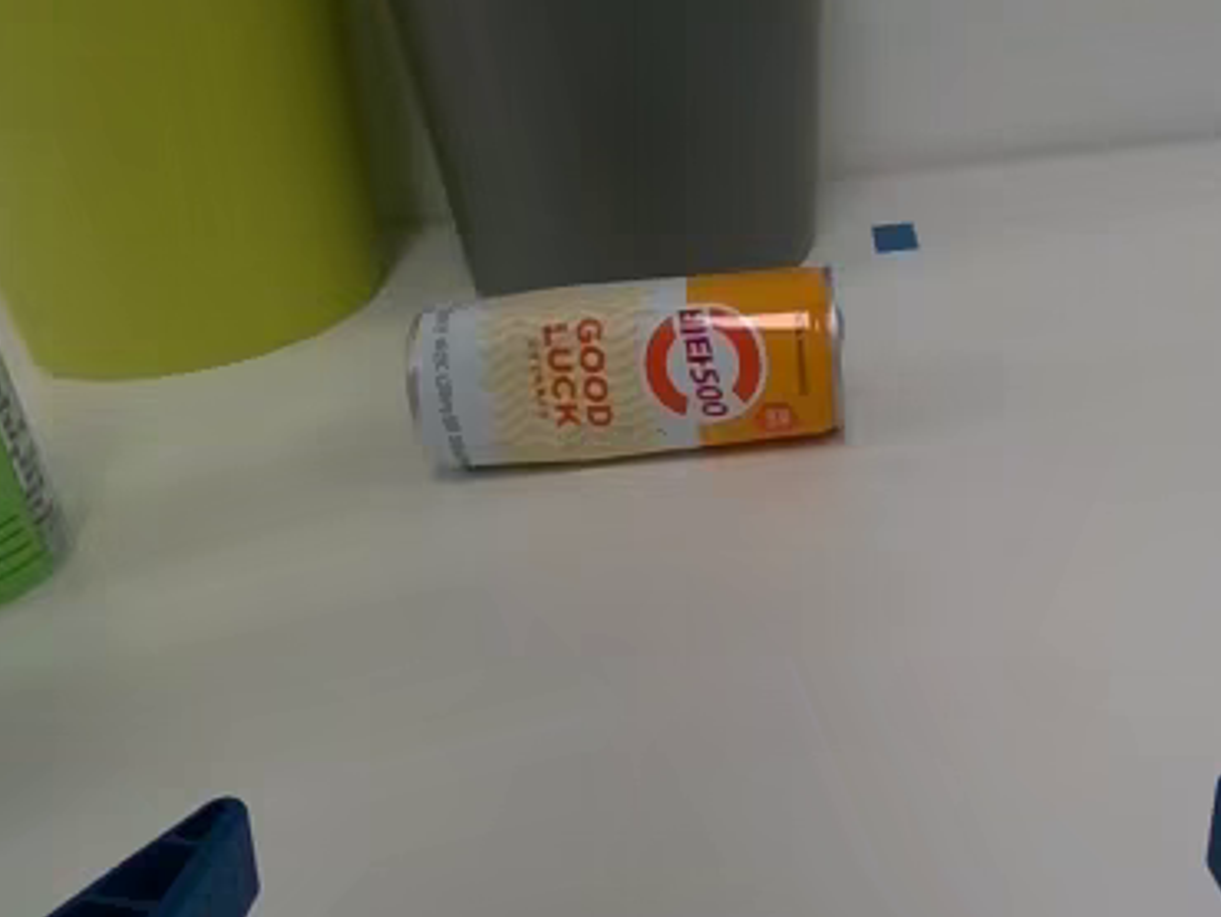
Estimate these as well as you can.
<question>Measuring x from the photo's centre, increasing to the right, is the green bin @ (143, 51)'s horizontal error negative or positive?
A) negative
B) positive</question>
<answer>A)</answer>
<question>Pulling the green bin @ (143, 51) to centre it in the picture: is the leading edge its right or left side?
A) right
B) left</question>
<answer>A)</answer>
